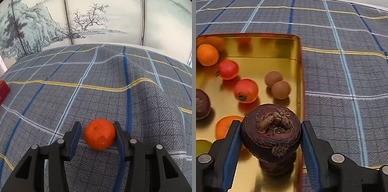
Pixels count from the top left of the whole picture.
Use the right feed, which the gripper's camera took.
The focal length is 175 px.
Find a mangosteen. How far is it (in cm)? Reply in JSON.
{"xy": [270, 132], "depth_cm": 9.9}
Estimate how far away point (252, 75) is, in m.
0.271
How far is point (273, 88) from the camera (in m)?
0.228
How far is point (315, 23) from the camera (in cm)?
40.4
